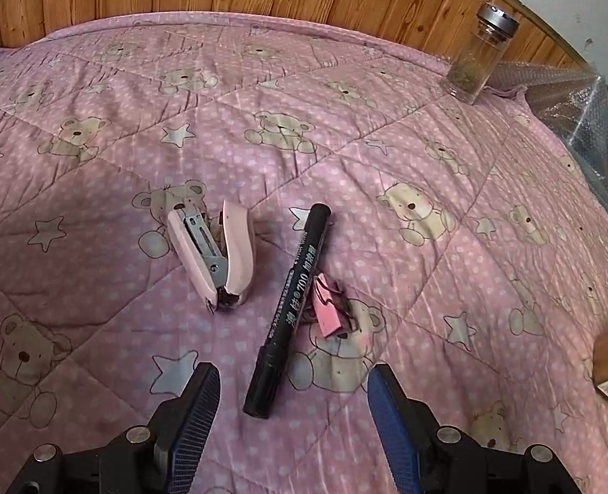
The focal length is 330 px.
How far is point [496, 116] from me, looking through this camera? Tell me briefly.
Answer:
The estimated depth of point [496, 116] from the camera is 49.4 cm.
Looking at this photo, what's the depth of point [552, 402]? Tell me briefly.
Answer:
The depth of point [552, 402] is 18.5 cm.
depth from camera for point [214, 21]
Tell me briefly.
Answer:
From the viewpoint of this photo, point [214, 21] is 40.4 cm away.
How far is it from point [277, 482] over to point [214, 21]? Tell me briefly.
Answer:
The segment joining point [277, 482] and point [214, 21] has a length of 54.2 cm.
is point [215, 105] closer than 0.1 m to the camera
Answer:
no
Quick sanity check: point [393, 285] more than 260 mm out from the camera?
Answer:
no
